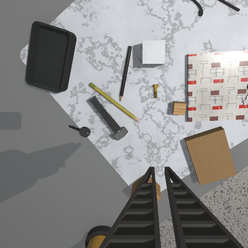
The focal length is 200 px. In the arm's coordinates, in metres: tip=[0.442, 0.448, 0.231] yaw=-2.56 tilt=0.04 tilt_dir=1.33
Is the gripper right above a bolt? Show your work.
Bolt: pixel (155, 90)
Spot straight below the gripper: (155, 107)
Offset right in the image ≈ 0.000 m
Offset up in the image ≈ 0.037 m
Image right, in the arm's axes = (cos(yaw), sin(yaw)) = (cos(-2.56), sin(-2.56)) = (-0.836, -0.549)
Image up, in the arm's axes = (-sin(yaw), cos(yaw)) = (0.549, -0.836)
Move = offset right · image right + offset up · image up = 0.000 · (-0.836, -0.549) + 0.037 · (0.549, -0.836) = (0.020, -0.031) m
New position = tip + move = (0.442, 0.448) + (0.020, -0.031) = (0.462, 0.417) m
Distance to move = √(0.020² + (-0.031)²) = 0.037 m
Lined up (within 0.02 m)? 0.037 ≥ 0.02, so no
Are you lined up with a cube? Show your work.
Cube: pixel (178, 108)
Spot straight below the gripper: (155, 107)
Offset right in the image ≈ 0.049 m
Offset up in the image ≈ 0.003 m
Image right, in the arm's axes = (cos(yaw), sin(yaw)) = (cos(-2.56), sin(-2.56)) = (-0.836, -0.549)
Image up, in the arm's axes = (-sin(yaw), cos(yaw)) = (0.549, -0.836)
Move = offset right · image right + offset up · image up = 0.049 · (-0.836, -0.549) + 0.003 · (0.549, -0.836) = (-0.039, -0.029) m
New position = tip + move = (0.442, 0.448) + (-0.039, -0.029) = (0.403, 0.419) m
Distance to move = √((-0.039)² + (-0.029)²) = 0.049 m
Lined up (within 0.02 m)? 0.049 ≥ 0.02, so no
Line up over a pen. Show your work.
Pen: pixel (113, 101)
Spot straight below the gripper: (155, 107)
Offset right in the image ≈ -0.091 m
Offset up in the image ≈ 0.013 m
Image right, in the arm's axes = (cos(yaw), sin(yaw)) = (cos(-2.56), sin(-2.56)) = (-0.836, -0.549)
Image up, in the arm's axes = (-sin(yaw), cos(yaw)) = (0.549, -0.836)
Move = offset right · image right + offset up · image up = -0.091 · (-0.836, -0.549) + 0.013 · (0.549, -0.836) = (0.083, 0.039) m
New position = tip + move = (0.442, 0.448) + (0.083, 0.039) = (0.525, 0.487) m
Distance to move = √(0.083² + 0.039²) = 0.092 m
Lined up already (within 0.02 m)? 0.092 ≥ 0.02, so no
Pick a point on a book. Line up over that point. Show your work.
Book: pixel (231, 80)
Spot straight below the gripper: (155, 107)
Offset right in the image ≈ 0.154 m
Offset up in the image ≈ 0.057 m
Image right, in the arm's axes = (cos(yaw), sin(yaw)) = (cos(-2.56), sin(-2.56)) = (-0.836, -0.549)
Image up, in the arm's axes = (-sin(yaw), cos(yaw)) = (0.549, -0.836)
Move = offset right · image right + offset up · image up = 0.154 · (-0.836, -0.549) + 0.057 · (0.549, -0.836) = (-0.097, -0.132) m
New position = tip + move = (0.442, 0.448) + (-0.097, -0.132) = (0.345, 0.316) m
Distance to move = √((-0.097)² + (-0.132)²) = 0.164 m
Lined up already (within 0.02 m)? 0.164 ≥ 0.02, so no
